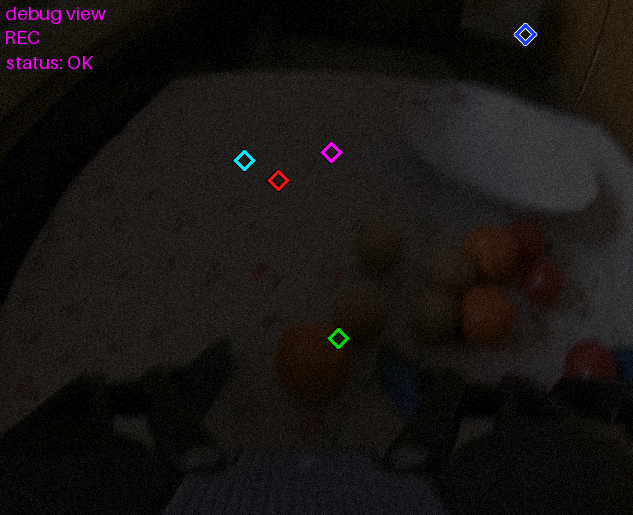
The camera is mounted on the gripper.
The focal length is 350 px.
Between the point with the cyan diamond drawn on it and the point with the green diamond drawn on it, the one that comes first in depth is the point with the green diamond drawn on it.
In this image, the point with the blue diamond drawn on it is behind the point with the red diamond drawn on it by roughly 31.4 inches.
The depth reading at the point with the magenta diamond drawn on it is 10.7 inches.
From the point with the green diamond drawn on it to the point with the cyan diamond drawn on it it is 6.7 inches.
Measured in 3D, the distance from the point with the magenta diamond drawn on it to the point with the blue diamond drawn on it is 56.4 inches.
